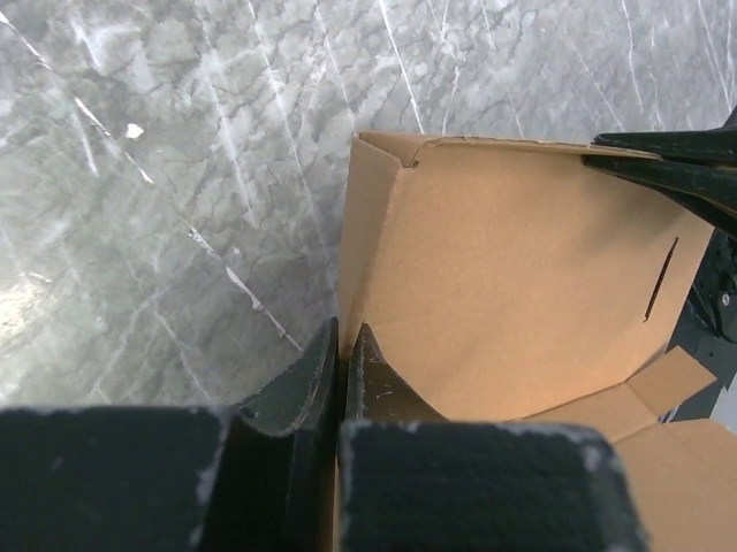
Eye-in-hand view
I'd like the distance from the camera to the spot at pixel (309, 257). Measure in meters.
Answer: Estimated at 0.210 m.
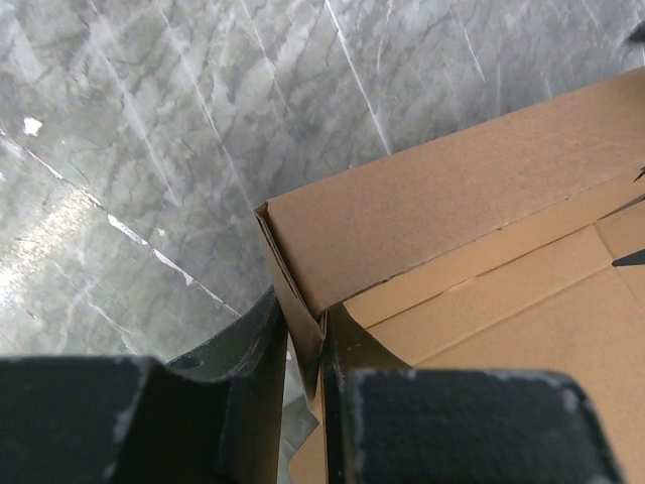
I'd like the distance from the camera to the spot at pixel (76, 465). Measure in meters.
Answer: Estimated at 0.029 m.
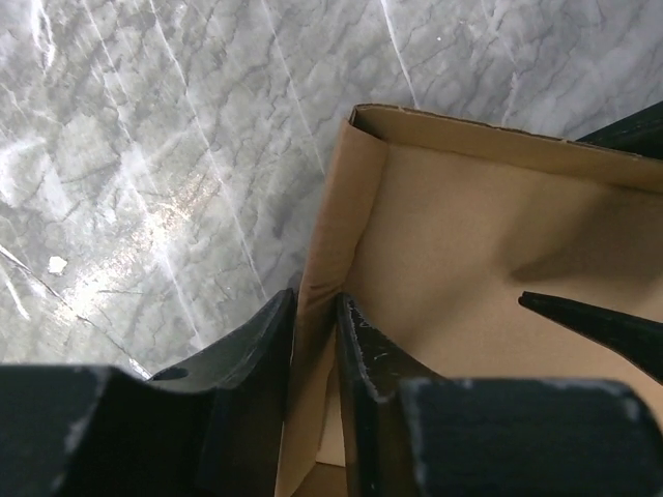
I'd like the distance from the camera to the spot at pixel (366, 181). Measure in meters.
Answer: Estimated at 0.135 m.
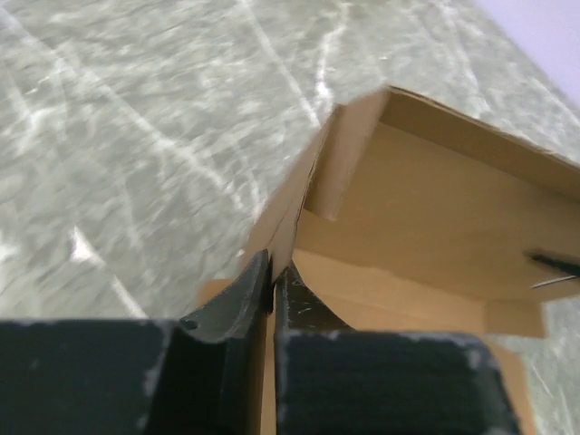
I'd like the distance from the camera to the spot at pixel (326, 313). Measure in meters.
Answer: Estimated at 0.086 m.
